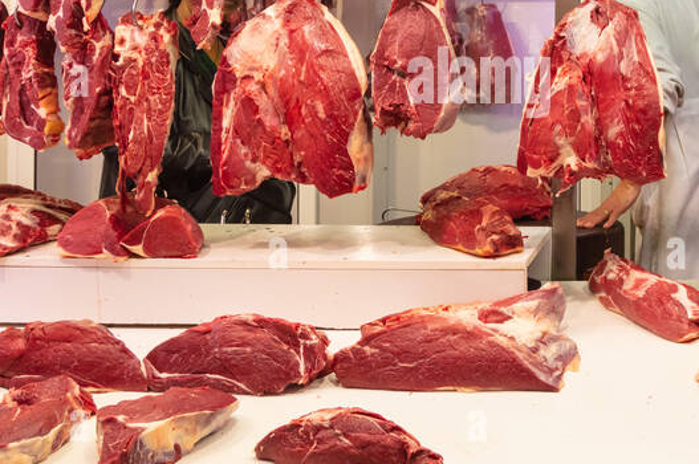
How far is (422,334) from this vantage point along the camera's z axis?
10.5 ft

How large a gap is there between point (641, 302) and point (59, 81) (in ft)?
6.76

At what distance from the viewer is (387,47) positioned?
143 inches

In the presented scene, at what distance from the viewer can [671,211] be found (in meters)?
5.41

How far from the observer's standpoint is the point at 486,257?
363 centimetres

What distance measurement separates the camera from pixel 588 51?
3.52 m

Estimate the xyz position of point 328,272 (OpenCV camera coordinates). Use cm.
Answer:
(-6, 13, 363)

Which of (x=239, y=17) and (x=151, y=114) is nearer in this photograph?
(x=151, y=114)

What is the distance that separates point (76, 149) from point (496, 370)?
1592 millimetres

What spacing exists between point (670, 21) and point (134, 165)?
115 inches

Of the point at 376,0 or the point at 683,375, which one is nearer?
the point at 683,375

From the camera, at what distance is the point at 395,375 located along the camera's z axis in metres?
3.21

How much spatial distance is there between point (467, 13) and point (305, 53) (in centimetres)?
291

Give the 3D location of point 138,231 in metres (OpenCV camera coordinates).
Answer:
(-0.68, -0.01, 3.80)

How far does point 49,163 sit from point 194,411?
4376mm

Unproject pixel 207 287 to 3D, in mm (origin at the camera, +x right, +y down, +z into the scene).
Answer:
(-448, 172, 3710)

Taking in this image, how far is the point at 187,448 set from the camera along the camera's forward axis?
282 centimetres

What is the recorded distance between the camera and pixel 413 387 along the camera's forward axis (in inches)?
127

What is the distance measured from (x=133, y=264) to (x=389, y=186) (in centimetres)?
345

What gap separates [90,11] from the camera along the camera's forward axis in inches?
143

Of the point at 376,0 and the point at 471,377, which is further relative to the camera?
the point at 376,0
